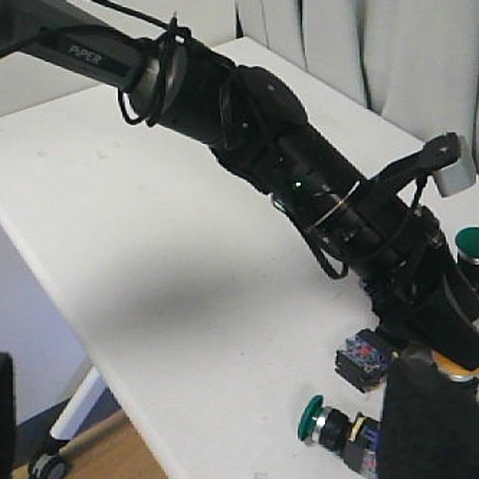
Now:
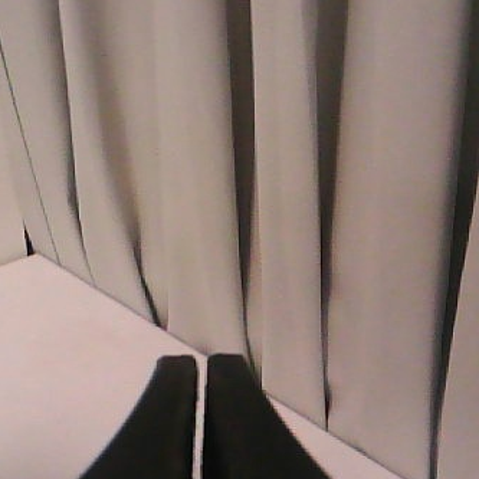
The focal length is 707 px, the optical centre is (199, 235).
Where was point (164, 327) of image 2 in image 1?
[378, 111]
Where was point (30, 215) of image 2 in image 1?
out of view
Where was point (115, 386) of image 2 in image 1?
hidden
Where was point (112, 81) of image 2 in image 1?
out of view
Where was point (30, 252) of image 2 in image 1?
[240, 35]
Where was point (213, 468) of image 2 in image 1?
on the gripper
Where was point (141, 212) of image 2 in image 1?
out of view
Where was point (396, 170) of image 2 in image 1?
out of view
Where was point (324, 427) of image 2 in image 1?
out of view
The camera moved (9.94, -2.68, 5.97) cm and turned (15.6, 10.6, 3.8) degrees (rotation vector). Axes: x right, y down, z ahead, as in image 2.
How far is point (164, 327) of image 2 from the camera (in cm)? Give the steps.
Same point in image 1: (378, 111)
Lens distortion: small
Corrected for the turn = (378, 111) rotated by (-15.6, -10.6, -3.8) degrees = (240, 299)
Shift in x = 240 - 164 = 76 px
Pixels from centre = 240 - 199 = 41 px
Depth = (focal length × move right - pixels from centre × move ahead) / shift = (707 × 9.94 - 41 × 5.97) / 76 = (7027.58 - 244.77) / 76 = 6782.81 / 76 = 89.2 cm
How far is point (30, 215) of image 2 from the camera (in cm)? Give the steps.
Same point in image 1: out of view, so can't triangulate
Depth ≈ 102.0 cm
